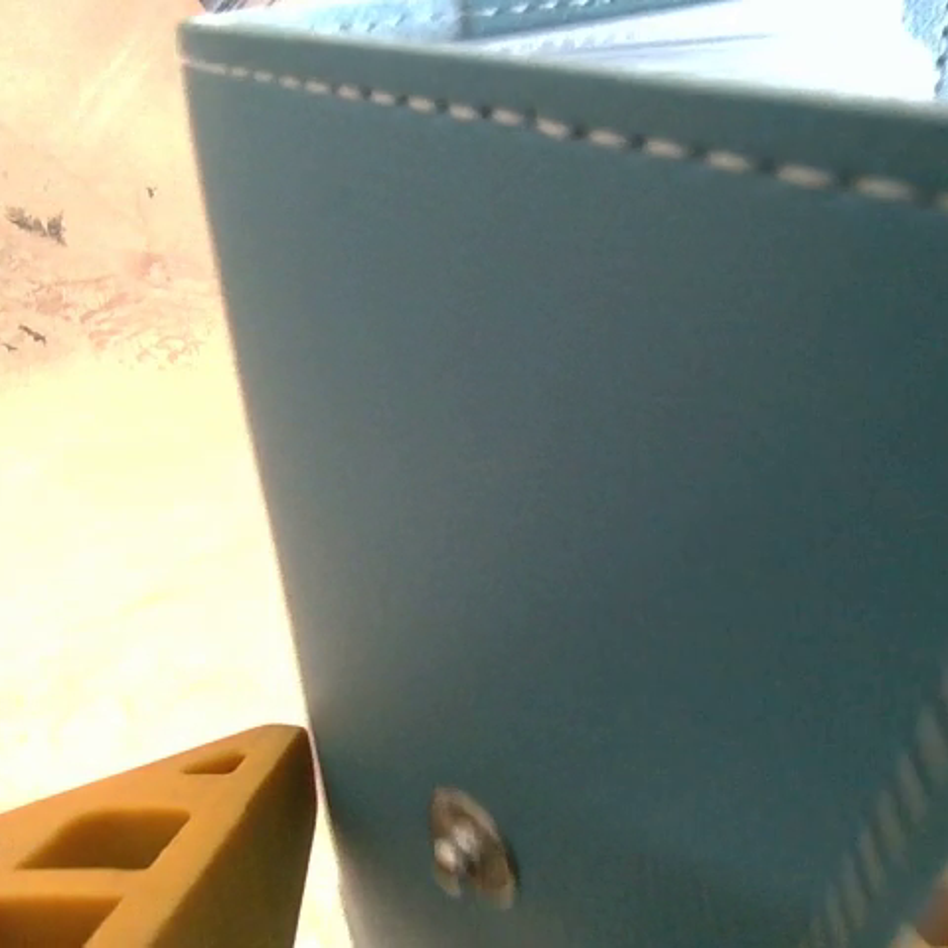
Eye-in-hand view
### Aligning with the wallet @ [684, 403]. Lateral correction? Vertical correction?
1.1cm right, 5.6cm up

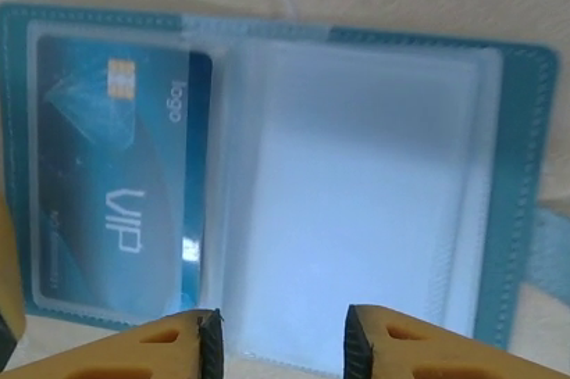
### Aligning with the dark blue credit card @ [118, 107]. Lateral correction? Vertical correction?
5.0cm left, 0.7cm up

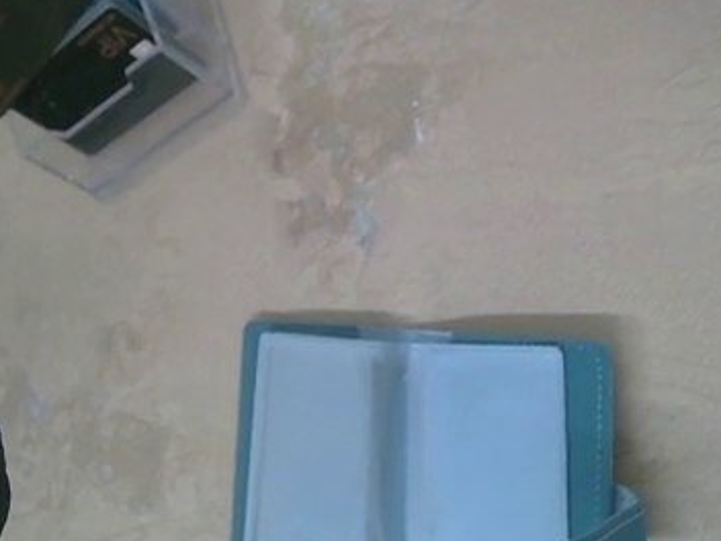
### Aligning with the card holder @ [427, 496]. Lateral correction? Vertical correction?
1.2cm right, 15.4cm down

